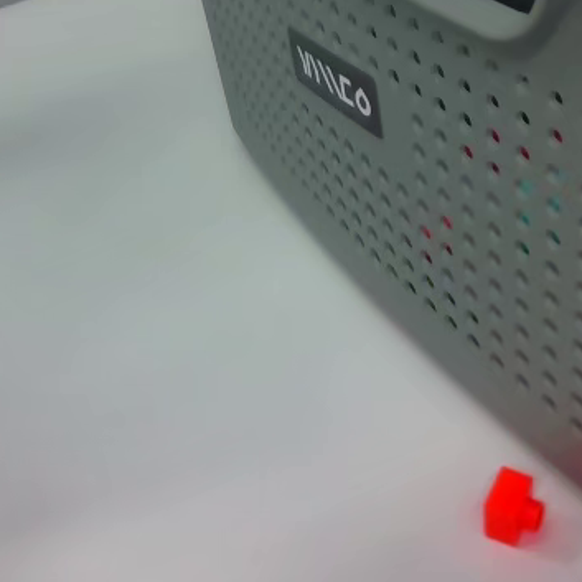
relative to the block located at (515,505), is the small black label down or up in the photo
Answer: up
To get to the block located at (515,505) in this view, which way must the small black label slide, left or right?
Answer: right
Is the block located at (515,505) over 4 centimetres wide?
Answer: No
